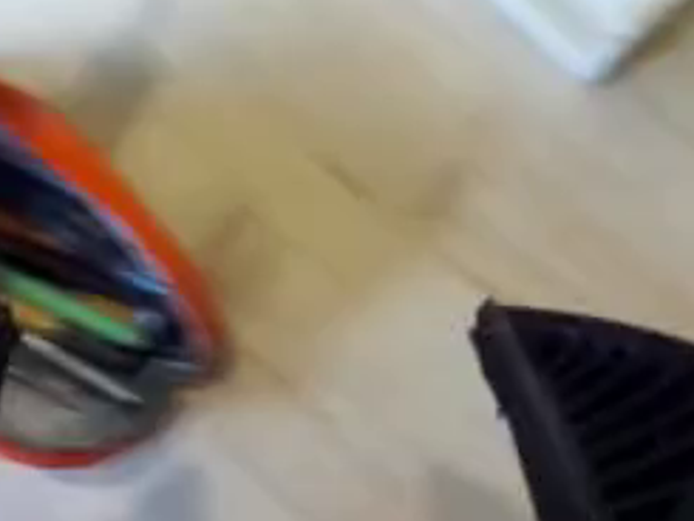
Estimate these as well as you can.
What is the depth value of point (x=69, y=41) in mm?
=> 510
Depth to point (x=242, y=126), please. Measure in mm.
=> 510
Depth of point (x=604, y=310) from the viewer in mm?
=> 508
point (x=318, y=126) further than 400 mm from cam
(yes/no)
=> Yes
How far is point (x=69, y=41) away from point (x=604, y=310) in mm?
=> 293
Please tell me the depth of point (x=692, y=148) as seen from the camera. Measure in mm.
=> 539
How far do you reckon point (x=318, y=126) is from point (x=485, y=511) in mm?
=> 199
Please compute the straight-line distance between point (x=692, y=148) and point (x=242, y=126). Measure in mm.
=> 225
